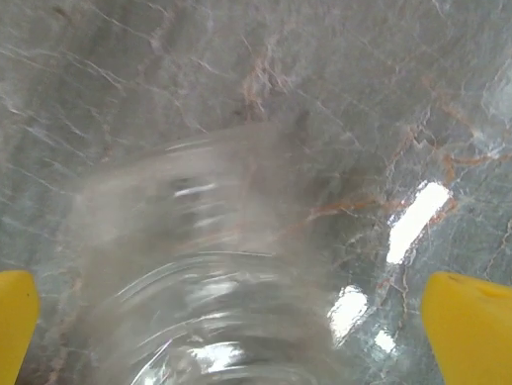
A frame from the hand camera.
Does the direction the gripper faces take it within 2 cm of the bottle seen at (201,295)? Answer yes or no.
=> no
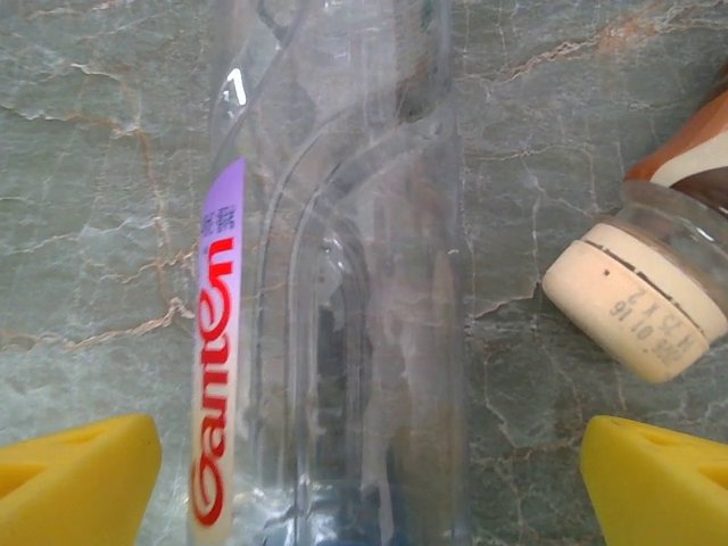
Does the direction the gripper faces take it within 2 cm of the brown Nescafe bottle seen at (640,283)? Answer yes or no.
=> no
